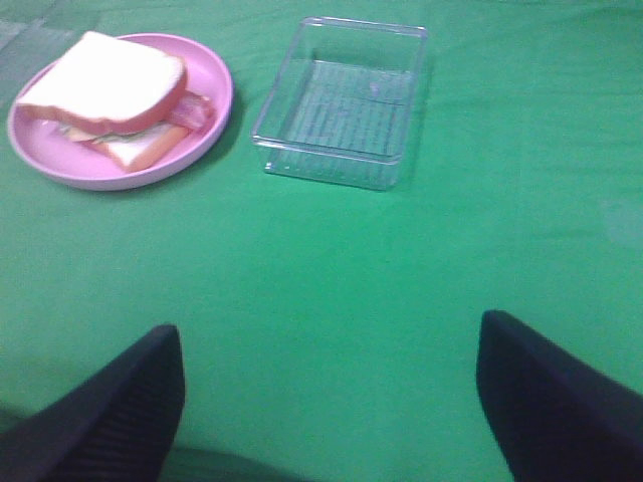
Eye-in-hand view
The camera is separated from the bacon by 49 centimeters.
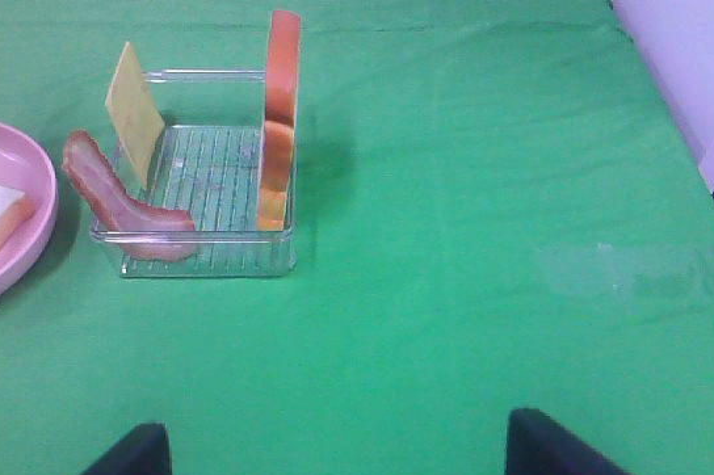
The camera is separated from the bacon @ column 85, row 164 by 42 centimeters.
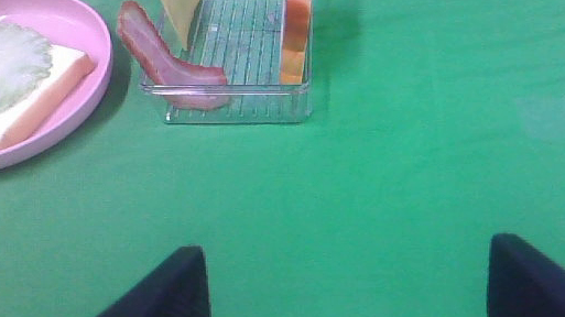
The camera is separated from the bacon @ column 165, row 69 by 45 centimeters.
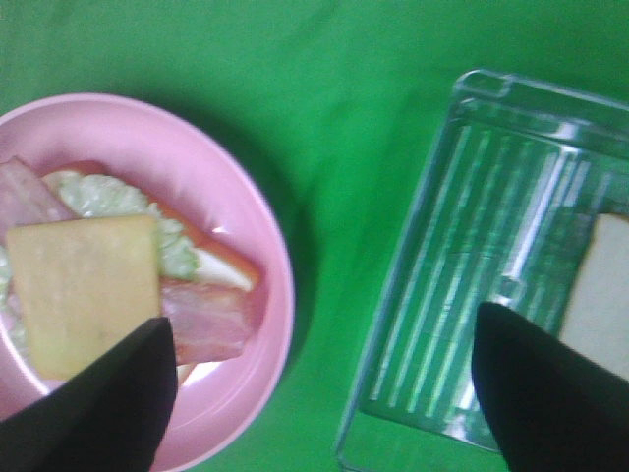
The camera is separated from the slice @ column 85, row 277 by 26 centimeters.
